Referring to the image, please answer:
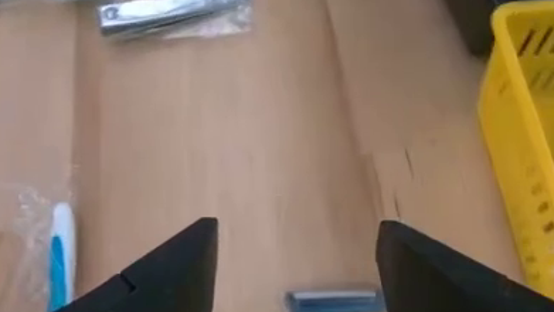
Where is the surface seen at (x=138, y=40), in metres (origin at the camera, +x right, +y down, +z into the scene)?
(-0.075, -0.062, 0.245)

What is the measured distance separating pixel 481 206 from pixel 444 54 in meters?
0.080

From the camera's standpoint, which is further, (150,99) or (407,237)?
(150,99)

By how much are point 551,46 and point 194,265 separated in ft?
0.599

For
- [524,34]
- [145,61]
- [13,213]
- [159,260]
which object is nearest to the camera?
[159,260]

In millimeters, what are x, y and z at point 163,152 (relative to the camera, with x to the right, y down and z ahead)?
(-54, -2, 219)

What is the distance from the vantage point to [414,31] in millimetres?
243

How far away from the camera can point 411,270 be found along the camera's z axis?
86 millimetres

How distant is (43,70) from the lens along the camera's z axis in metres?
0.239

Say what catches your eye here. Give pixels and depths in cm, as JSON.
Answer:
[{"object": "metal clipper", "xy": [174, 9], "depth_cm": 24.0}]

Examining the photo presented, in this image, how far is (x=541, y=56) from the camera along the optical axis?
19.7cm

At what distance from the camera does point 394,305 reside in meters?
0.095

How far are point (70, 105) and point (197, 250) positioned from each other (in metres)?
0.176

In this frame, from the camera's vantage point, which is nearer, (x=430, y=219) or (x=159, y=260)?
(x=159, y=260)

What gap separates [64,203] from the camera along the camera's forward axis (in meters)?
0.205

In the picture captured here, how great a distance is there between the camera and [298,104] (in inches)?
8.98

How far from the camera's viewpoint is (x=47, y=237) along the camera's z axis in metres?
0.204
